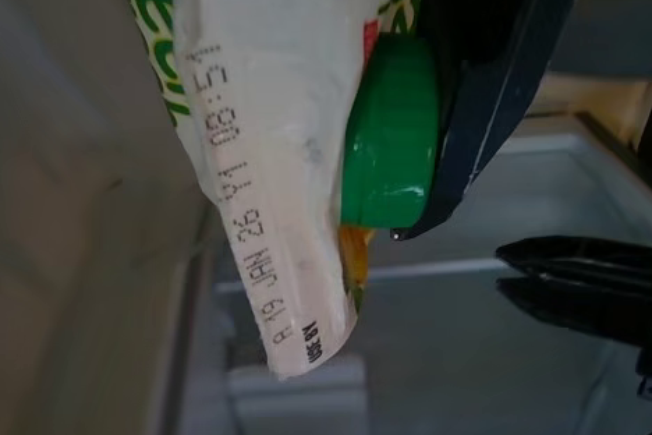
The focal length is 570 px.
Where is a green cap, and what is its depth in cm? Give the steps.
Pixel: (392, 124)
Opposite edges: (385, 226), (399, 36)
Size in pixels = √((399 - 385)² + (226 - 36)²) = 191 px
True size ≈ 2.5 cm
Depth = focal length · true size / size in pixels = 570 · 2.5 / 191 = 7.5 cm
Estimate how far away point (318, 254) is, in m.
0.074
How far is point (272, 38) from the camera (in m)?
0.062
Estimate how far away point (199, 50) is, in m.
0.062
